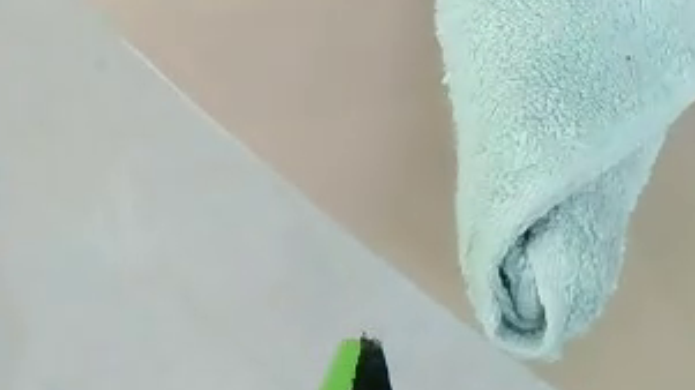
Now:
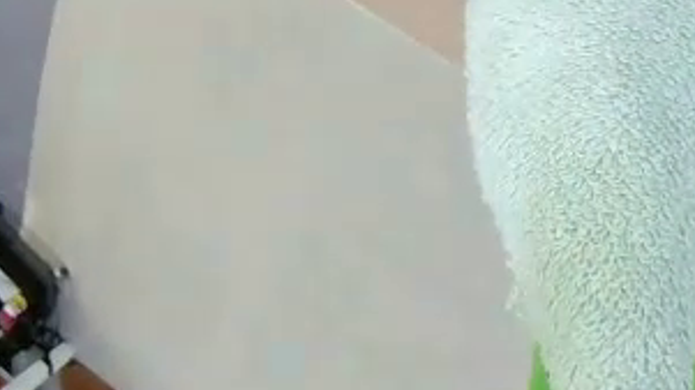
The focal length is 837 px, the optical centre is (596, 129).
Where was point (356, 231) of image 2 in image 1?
[177, 288]
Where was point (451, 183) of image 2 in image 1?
[288, 249]
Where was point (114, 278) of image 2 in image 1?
out of view
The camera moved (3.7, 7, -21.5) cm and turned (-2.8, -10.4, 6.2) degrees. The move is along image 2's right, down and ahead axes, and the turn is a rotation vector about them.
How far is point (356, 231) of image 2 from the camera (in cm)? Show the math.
Match in image 1: (177, 288)
Lens distortion: too large to triangulate
Depth by eye ≈ 174.4 cm
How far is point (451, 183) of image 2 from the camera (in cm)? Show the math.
Match in image 1: (288, 249)
Lens distortion: too large to triangulate
Depth by eye ≈ 164.8 cm
